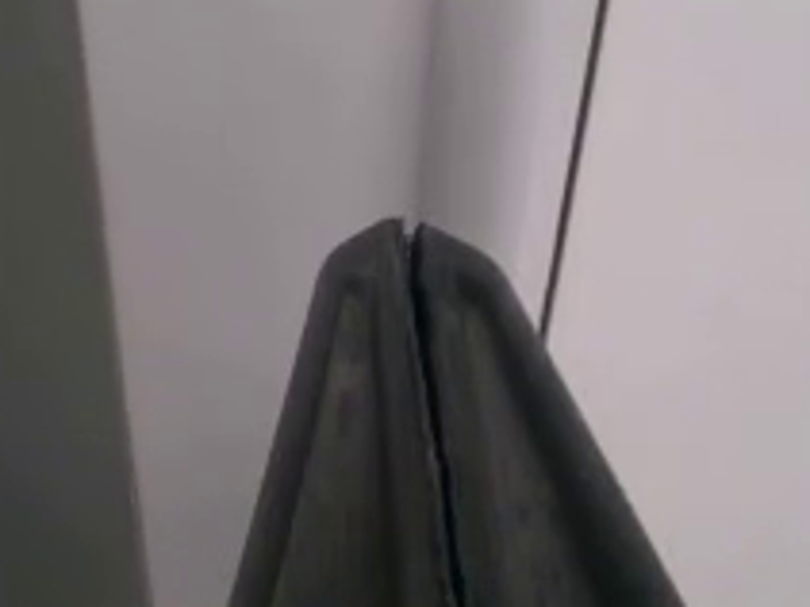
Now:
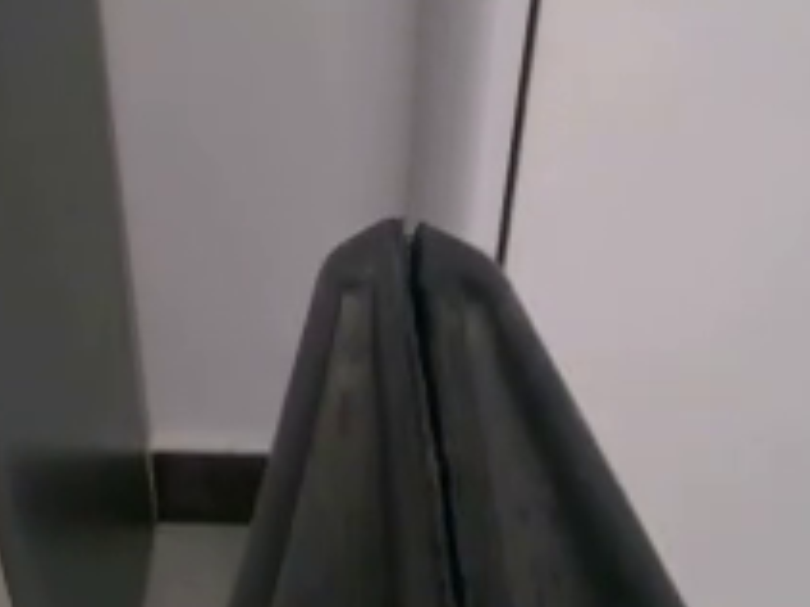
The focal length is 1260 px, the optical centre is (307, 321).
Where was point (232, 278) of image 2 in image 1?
[231, 484]
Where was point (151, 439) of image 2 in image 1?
out of view
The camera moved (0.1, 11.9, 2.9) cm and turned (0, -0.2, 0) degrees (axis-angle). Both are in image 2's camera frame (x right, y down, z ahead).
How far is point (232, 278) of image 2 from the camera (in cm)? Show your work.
In image 1: (231, 484)
Lens distortion: small
With the camera's turn undone = (231, 484) rotated by (0, 0.2, 0) degrees = (235, 484)
Parallax in y = 484 - 278 = 206 px
Pixels from centre = 484 - 321 = 163 px
Depth = (focal length * move down - pixels from centre * move ahead) / parallax = (1260 * 11.9 - 163 * 2.9) / 206 = (14994 - 472.7) / 206 = 14521.3 / 206 = 70.5 cm
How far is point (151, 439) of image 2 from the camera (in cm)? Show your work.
In image 1: out of view, so can't triangulate
Depth ~ 79.2 cm
